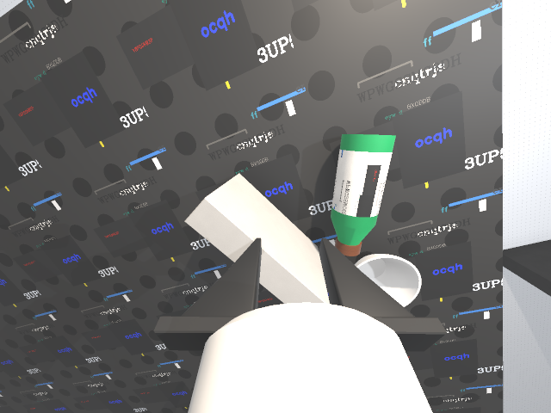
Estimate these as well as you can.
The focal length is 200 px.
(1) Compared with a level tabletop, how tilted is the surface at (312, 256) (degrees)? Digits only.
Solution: 90
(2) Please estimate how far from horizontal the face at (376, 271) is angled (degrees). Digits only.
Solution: 1
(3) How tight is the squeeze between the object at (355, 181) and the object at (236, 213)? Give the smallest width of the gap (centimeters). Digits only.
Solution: 2.2
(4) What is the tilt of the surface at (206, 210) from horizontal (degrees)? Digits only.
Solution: 0
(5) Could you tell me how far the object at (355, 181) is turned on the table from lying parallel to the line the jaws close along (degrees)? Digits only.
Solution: 89
